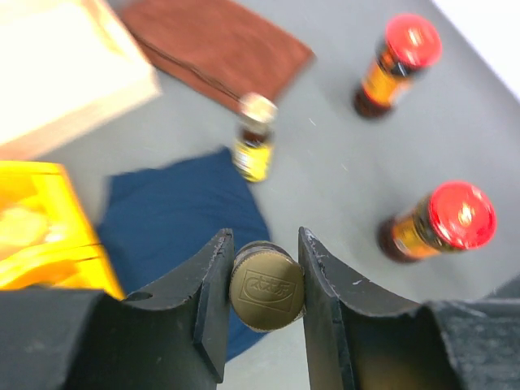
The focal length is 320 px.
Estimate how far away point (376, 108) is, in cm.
46.1
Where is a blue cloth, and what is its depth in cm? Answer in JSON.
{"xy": [165, 211], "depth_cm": 38.6}
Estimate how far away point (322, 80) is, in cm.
51.1
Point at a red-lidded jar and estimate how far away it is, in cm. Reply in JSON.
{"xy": [453, 219], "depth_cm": 30.1}
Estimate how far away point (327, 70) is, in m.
0.519
